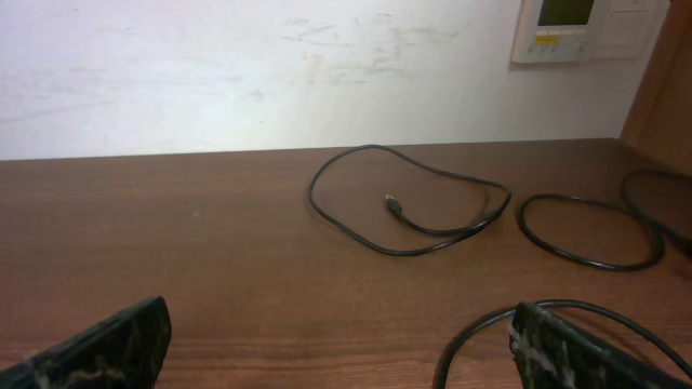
1. Relative to the camera, is the spot at pixel [105, 340] farther off than the spot at pixel [276, 269]?
Nope.
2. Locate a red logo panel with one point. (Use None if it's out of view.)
None
